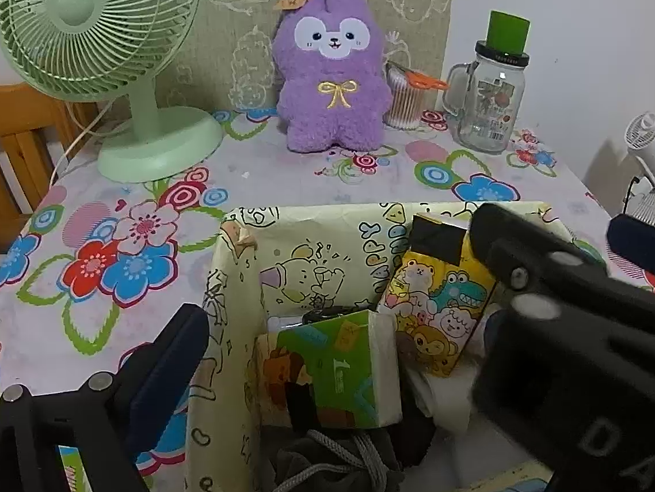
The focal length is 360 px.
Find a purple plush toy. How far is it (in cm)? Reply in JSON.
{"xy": [335, 96], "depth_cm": 38.4}
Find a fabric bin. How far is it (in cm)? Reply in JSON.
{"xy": [278, 260], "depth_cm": 19.3}
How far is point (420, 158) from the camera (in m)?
0.42
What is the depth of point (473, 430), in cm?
17.0
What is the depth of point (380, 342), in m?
0.15
